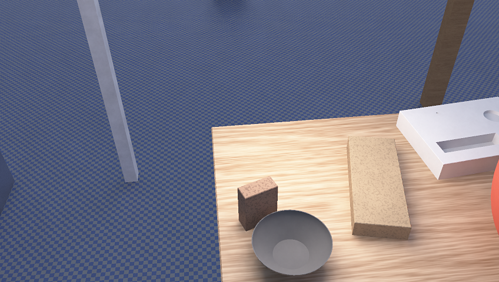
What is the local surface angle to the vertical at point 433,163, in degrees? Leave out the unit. 0
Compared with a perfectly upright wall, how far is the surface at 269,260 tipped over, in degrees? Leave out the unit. 50
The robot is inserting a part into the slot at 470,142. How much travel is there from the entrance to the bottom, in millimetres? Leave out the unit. 18
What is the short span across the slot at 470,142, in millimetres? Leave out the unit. 26
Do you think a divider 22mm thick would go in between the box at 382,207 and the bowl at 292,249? yep
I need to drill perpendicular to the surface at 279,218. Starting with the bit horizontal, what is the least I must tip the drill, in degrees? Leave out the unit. 37
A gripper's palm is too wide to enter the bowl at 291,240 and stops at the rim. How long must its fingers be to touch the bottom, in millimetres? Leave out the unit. 29
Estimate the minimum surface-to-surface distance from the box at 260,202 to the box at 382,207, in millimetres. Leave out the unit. 103
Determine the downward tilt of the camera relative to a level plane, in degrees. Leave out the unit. 40
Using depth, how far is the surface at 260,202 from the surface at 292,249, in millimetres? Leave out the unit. 74
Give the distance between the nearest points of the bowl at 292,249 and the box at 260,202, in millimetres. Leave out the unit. 11
